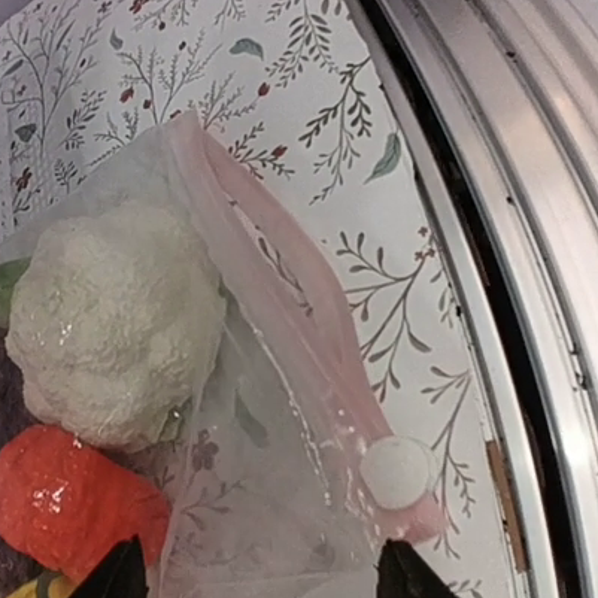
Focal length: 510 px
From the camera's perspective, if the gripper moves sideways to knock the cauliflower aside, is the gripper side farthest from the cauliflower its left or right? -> Right.
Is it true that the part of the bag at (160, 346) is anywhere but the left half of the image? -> No.
